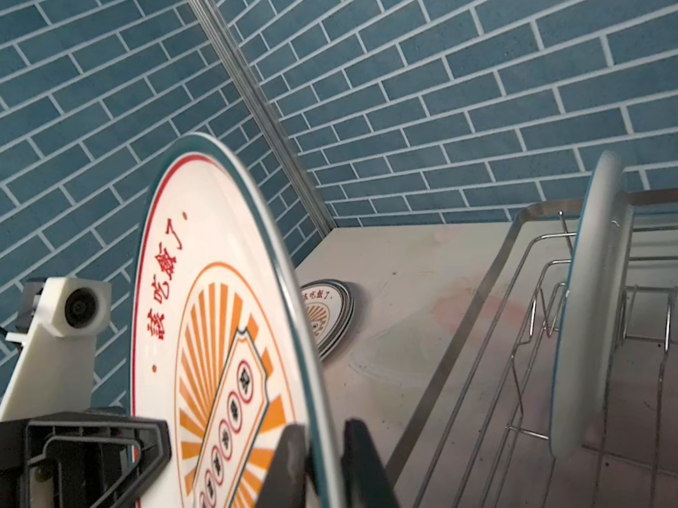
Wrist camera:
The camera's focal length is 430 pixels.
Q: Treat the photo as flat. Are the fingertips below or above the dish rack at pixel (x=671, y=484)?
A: above
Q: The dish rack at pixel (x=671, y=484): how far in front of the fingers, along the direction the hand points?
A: 4.6 inches
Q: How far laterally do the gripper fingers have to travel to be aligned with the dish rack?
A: right: 9.7 inches
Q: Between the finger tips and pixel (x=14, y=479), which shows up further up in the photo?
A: the finger tips
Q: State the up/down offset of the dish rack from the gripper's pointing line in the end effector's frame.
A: down: 8.3 inches
